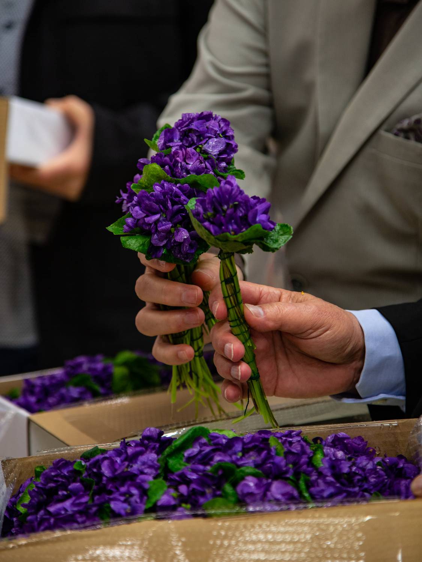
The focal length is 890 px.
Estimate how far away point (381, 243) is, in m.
0.843
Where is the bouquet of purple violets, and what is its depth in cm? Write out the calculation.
Pixel: (196, 223)
Opposite edges: (183, 115), (250, 412)
Apparent span = √((250 − 183)² + (412 − 115)²) = 304 px
Actual span ≈ 23.2 cm
Depth = focal length × actual span / apparent span = 890 × 23.2 / 304 = 67.9 cm
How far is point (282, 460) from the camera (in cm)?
63.9
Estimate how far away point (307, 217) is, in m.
0.879
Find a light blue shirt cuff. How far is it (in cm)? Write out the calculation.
Pixel: (379, 363)
Opposite edges: (374, 309), (383, 404)
Apparent span = √((383 − 374)² + (404 − 309)²) = 95 px
Actual span ≈ 8.1 cm
Depth = focal length × actual span / apparent span = 890 × 8.1 / 95 = 75.9 cm
